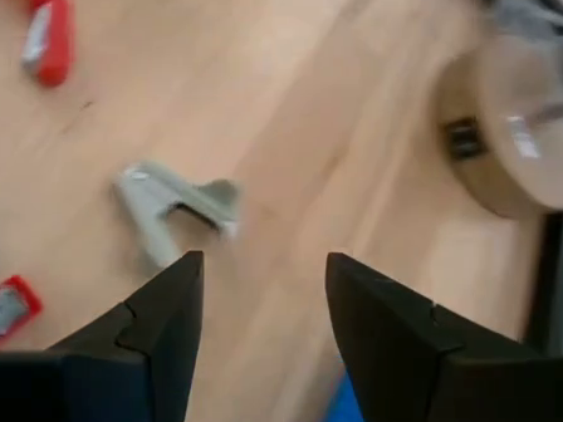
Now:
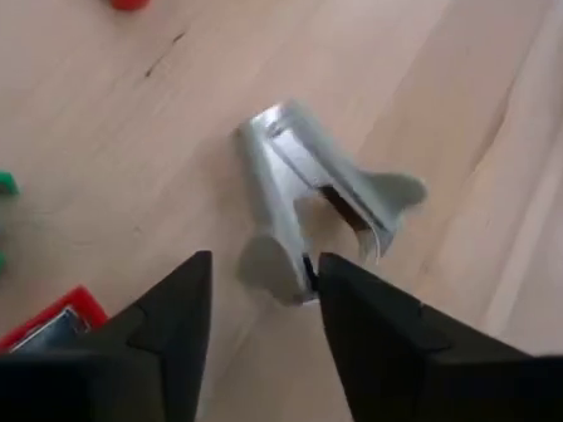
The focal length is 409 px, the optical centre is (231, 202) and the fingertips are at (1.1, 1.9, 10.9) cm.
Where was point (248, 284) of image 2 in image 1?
[132, 271]
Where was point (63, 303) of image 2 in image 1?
[4, 285]
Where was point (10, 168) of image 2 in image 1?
out of view
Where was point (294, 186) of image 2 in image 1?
[156, 208]
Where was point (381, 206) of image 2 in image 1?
[219, 207]
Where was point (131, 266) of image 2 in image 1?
[54, 261]
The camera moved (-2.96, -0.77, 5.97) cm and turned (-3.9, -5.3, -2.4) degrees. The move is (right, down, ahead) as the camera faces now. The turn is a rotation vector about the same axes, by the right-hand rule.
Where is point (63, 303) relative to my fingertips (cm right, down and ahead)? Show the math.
Match in image 1: (4, 285)
Lens distortion: small
Without the rotation = (4, 285) rotated by (3.9, 5.3, 2.4) degrees = (51, 245)
Disparity in y = 245 − 303 = -58 px
Pixels from centre = 245 − 202 = 43 px
Depth = (focal length × move down − pixels from centre × move ahead) / disparity = (409 × (-0.77) − 43 × 5.97) / (-58) = (-314.93 − 256.71) / (-58) = -571.64 / (-58) = 9.9 cm
Right of the camera = (x − centre x) × depth / focal length = (63 − 231) × 9.9 / 409 = -4.1 cm
Down from the camera = (y − centre y) × depth / focal length = (303 − 202) × 9.9 / 409 = 2.4 cm
Offset = (right, down, depth) − fingertips = (-4.1, 2.4, 9.9) − (1.1, 1.9, 10.9) = (-5.2, 0.5, -1.0) cm
Would closing now pinch that exact spot? no
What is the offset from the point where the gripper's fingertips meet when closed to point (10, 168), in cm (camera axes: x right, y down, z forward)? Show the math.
Match in image 1: out of view, so can't triangulate
Depth by eye ≈ 10.8 cm
Right of the camera = (x − centre x) × depth / focal length = (10 − 231) × 10.8 / 409 = -5.8 cm
Down from the camera = (y − centre y) × depth / focal length = (168 − 202) × 10.8 / 409 = -0.9 cm
Offset = (right, down, depth) − fingertips = (-5.8, -0.9, 10.8) − (1.1, 1.9, 10.9) = (-6.9, -2.8, -0.1) cm
Would closing now pinch that exact spot? no
